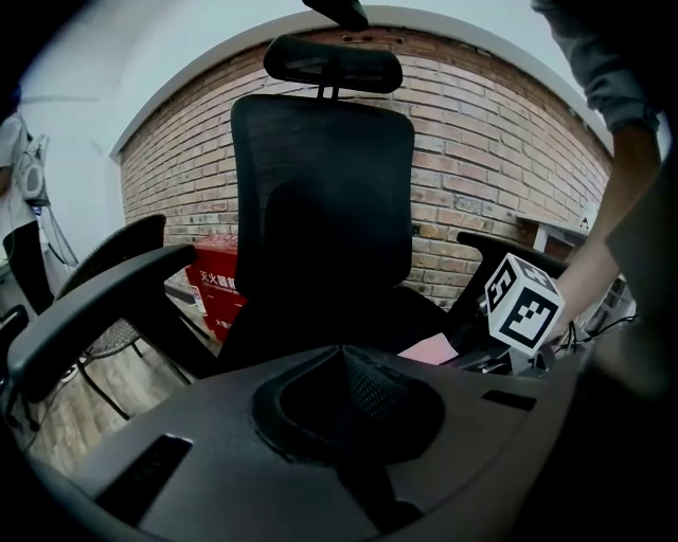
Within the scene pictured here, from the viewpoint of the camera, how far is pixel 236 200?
0.60 m

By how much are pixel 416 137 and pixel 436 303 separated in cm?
64.4

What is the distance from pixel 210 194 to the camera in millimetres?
608

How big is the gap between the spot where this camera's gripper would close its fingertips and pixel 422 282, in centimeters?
58.2

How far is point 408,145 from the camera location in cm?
39.1

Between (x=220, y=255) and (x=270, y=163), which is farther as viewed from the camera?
(x=220, y=255)

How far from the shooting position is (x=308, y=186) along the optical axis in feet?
1.17

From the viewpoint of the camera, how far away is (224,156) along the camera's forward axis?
0.53 meters

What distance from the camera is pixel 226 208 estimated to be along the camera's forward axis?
62.2 cm

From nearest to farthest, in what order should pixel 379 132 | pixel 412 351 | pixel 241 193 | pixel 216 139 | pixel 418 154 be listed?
pixel 412 351, pixel 241 193, pixel 379 132, pixel 418 154, pixel 216 139

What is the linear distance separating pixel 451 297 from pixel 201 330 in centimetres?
124.4

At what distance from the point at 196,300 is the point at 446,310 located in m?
1.23

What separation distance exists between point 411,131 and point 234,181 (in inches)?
27.76

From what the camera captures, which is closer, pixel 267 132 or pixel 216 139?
pixel 267 132

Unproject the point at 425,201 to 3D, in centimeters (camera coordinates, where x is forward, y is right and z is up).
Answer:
(49.0, 29.6, 22.6)

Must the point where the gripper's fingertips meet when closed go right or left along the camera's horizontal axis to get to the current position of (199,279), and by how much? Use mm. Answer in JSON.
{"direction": "left", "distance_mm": 605}

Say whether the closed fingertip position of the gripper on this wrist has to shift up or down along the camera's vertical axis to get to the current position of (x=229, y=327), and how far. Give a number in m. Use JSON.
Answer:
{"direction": "down", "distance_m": 0.226}

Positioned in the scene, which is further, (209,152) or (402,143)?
(209,152)

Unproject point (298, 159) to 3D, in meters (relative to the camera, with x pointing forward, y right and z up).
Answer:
(0.341, -0.100, 0.263)

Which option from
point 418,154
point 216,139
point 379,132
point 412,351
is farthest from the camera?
point 216,139

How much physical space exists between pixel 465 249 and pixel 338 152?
22.00 inches

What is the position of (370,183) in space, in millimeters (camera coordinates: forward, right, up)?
(385, 81, 218)

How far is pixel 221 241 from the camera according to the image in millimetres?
549

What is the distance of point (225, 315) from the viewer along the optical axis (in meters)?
0.60

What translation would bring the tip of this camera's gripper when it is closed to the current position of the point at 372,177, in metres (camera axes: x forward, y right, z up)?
(0.274, 0.079, 0.290)

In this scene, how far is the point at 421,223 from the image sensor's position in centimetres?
52.0

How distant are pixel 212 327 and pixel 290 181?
829 millimetres
